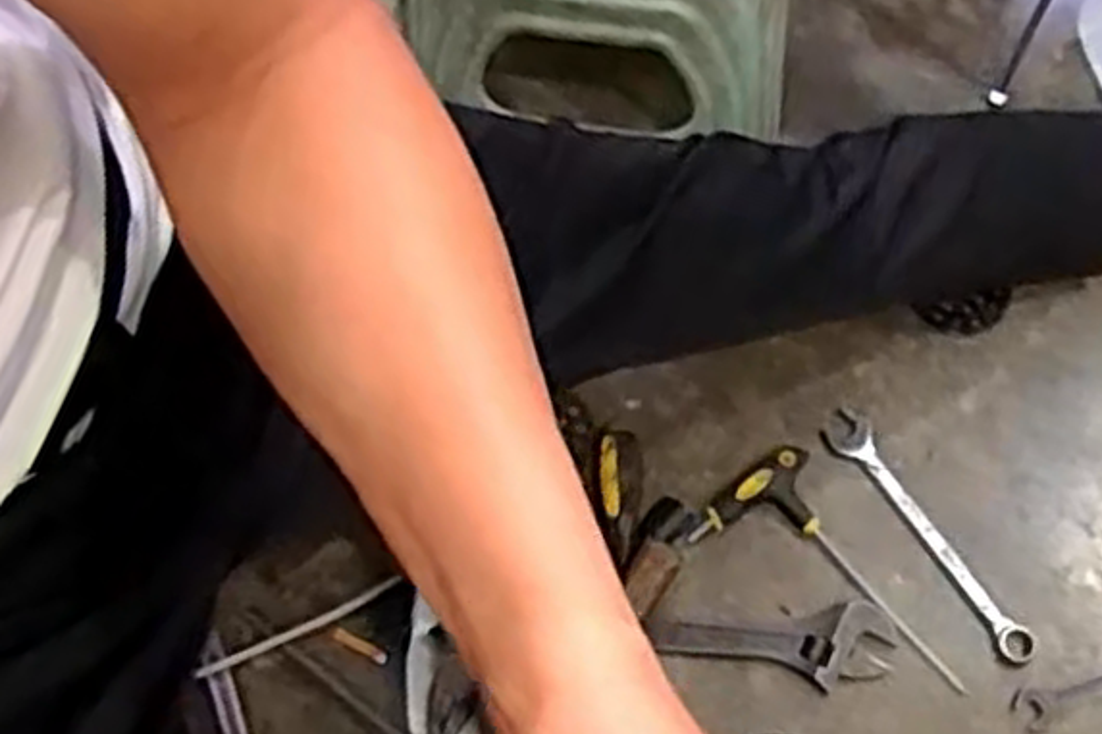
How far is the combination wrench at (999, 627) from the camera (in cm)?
90.4
